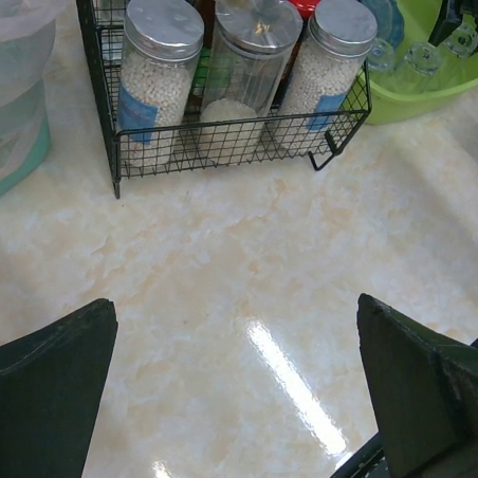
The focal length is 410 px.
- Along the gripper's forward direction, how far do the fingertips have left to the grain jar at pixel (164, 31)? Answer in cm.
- Approx. 22.7 cm
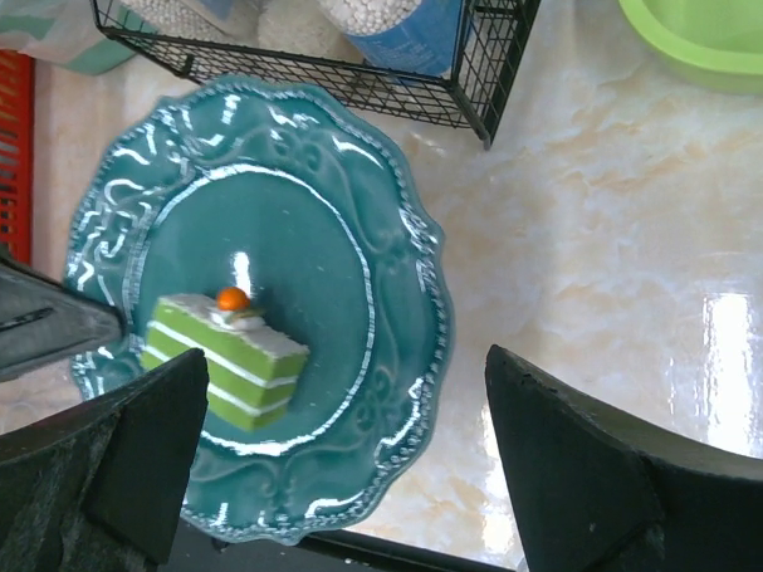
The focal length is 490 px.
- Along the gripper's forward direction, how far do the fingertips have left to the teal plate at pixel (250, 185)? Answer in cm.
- Approx. 10.4 cm
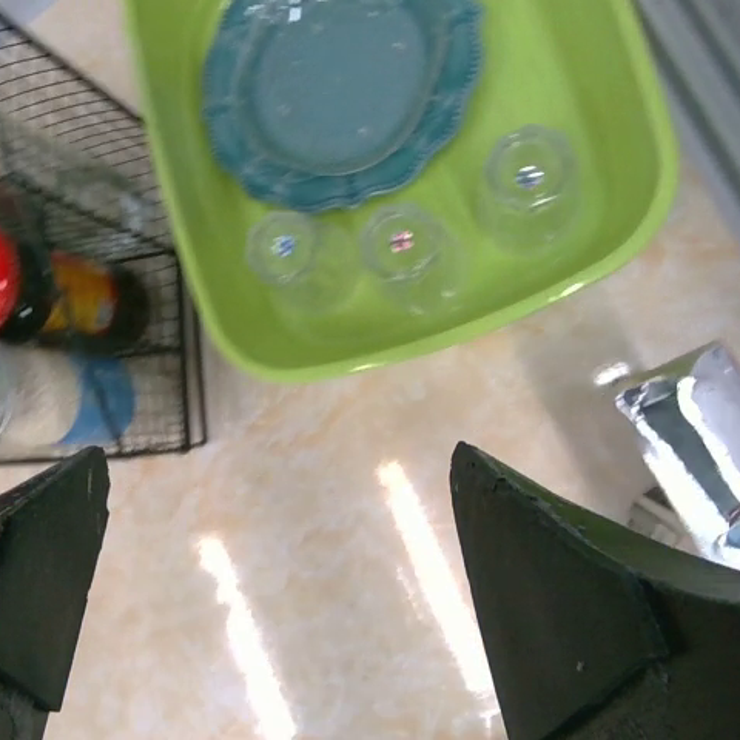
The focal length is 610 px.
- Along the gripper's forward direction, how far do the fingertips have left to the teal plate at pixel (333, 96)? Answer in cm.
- Approx. 34.7 cm
